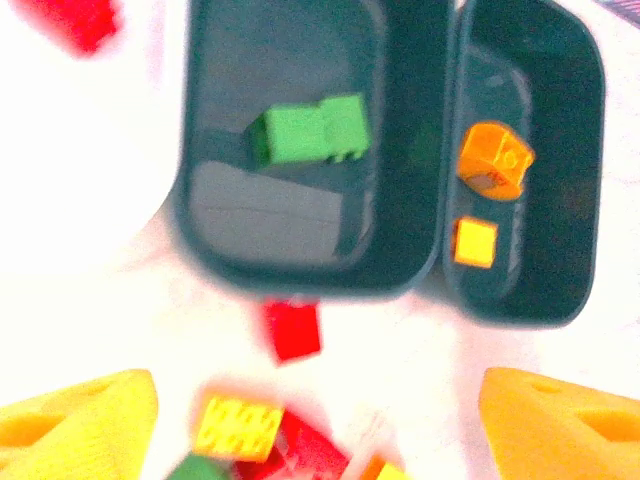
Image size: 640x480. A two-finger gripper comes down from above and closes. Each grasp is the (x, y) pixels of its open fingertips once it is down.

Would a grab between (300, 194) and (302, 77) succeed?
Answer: Yes

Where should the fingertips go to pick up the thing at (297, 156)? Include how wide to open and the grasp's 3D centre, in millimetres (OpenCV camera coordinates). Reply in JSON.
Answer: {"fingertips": [[300, 91], [318, 179]], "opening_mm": 61, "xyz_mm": [-4, -72, 268]}

